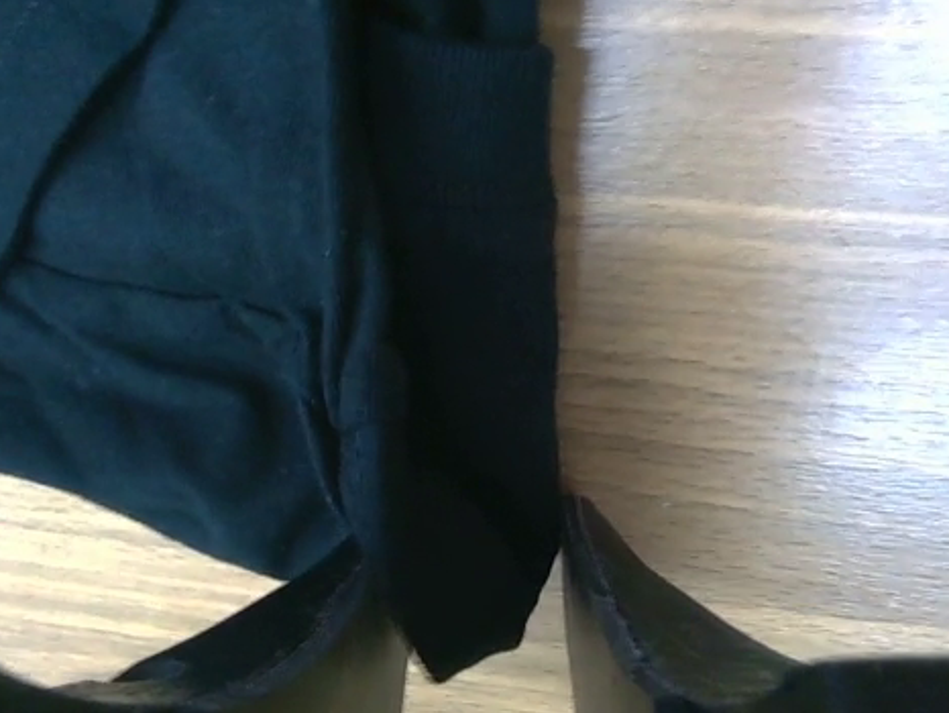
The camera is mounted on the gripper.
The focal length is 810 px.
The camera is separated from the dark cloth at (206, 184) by 14.3 cm.
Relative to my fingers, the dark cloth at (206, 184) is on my left.
